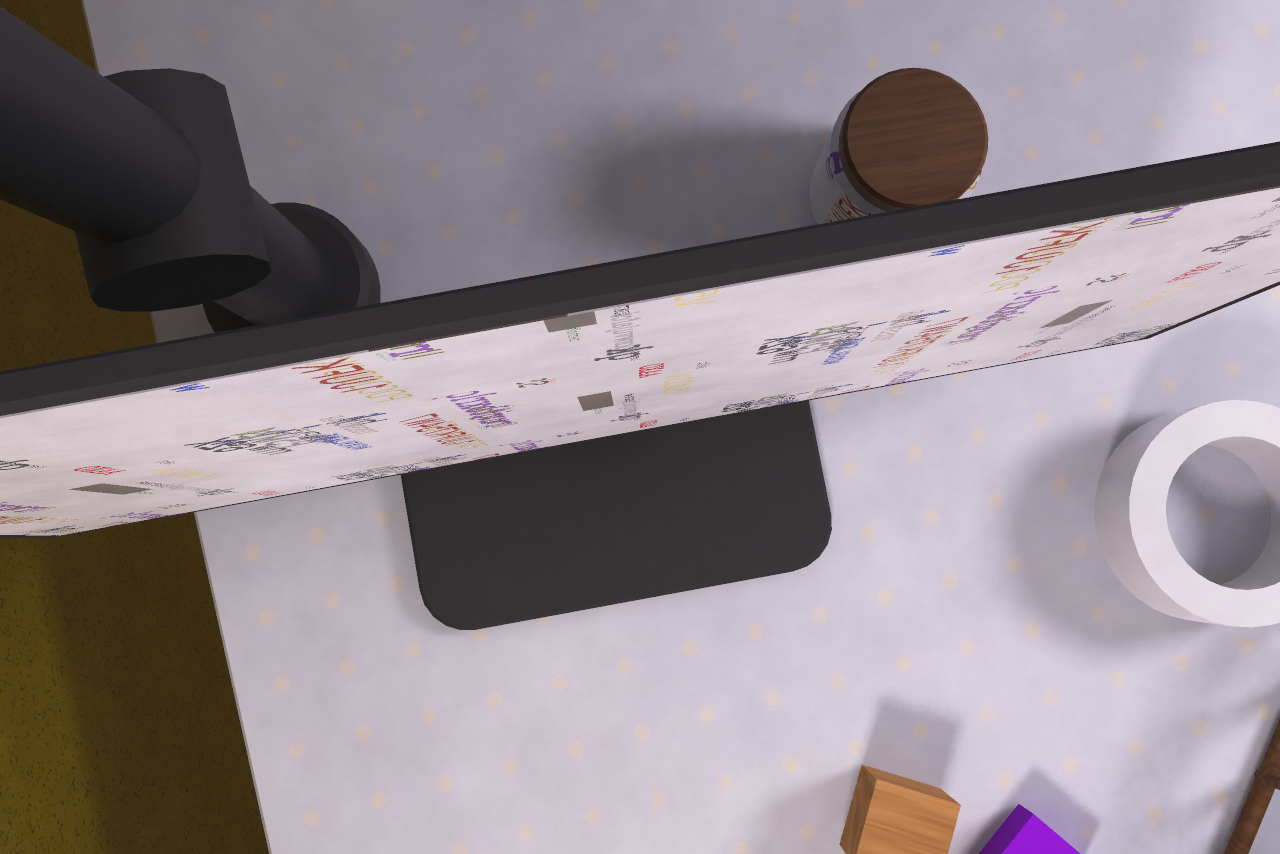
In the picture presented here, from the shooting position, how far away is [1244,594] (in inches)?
24.22

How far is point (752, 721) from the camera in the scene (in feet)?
2.156

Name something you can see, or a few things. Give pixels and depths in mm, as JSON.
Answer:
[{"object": "monitor", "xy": [630, 379], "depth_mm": 401}]

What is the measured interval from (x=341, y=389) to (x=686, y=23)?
443 mm

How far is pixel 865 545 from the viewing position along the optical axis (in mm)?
666

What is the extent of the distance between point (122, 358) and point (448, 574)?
0.399 meters

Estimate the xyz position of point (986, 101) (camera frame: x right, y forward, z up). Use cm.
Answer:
(19.1, 68.8, 17.9)

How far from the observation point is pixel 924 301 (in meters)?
0.350

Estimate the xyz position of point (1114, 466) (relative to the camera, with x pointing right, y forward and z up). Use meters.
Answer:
(0.248, 0.654, -0.021)

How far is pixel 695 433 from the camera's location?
2.170 ft

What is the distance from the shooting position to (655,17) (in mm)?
693

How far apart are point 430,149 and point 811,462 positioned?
26.9cm

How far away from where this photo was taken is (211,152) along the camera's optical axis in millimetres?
464

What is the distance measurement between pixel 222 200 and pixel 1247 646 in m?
0.552

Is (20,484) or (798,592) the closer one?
(20,484)

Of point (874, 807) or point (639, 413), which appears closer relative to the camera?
point (639, 413)

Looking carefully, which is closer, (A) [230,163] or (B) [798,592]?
(A) [230,163]

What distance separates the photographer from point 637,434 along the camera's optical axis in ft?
2.170
